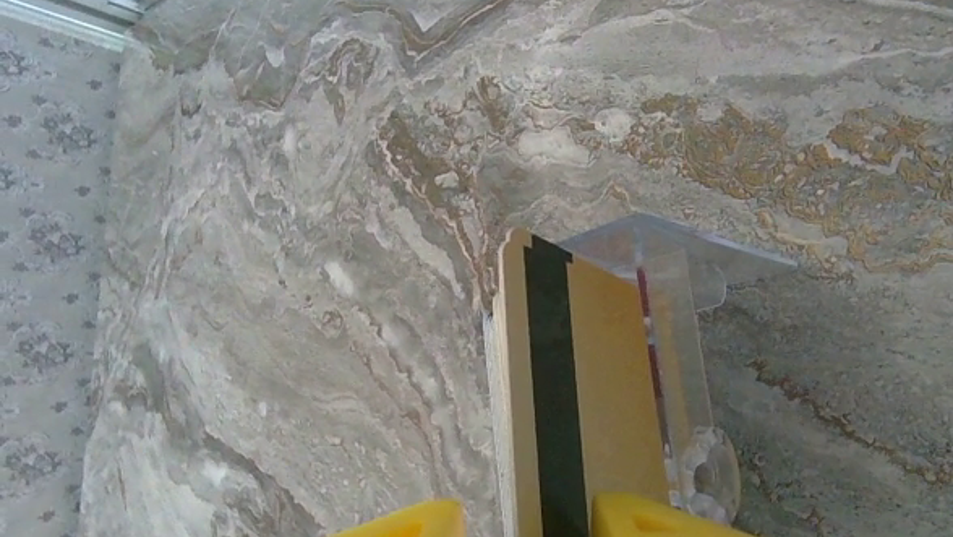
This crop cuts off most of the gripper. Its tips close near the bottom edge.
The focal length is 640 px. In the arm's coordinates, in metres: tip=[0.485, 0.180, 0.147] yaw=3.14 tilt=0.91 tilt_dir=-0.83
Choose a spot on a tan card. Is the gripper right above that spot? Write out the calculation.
Tan card: at (568, 382)
Spot straight below the gripper: (808, 455)
Offset right in the image ≈ 0.004 m
Offset up in the image ≈ 0.021 m
Image right, in the arm's axes = (cos(yaw), sin(yaw)) = (cos(3.14), sin(3.14)) = (-1.000, 0.002)
Image up, in the arm's axes = (-sin(yaw), cos(yaw)) = (-0.002, -1.000)
Move = offset right × image right + offset up × image up = 0.004 × (-1.000, 0.002) + 0.021 × (-0.002, -1.000) = (-0.004, -0.021) m
Goal = tip + move = (0.485, 0.180) + (-0.004, -0.021) = (0.481, 0.159) m
Distance to move = √((-0.004)² + (-0.021)²) = 0.021 m
Lined up (within 0.02 m)? 0.021 ≥ 0.02, so no
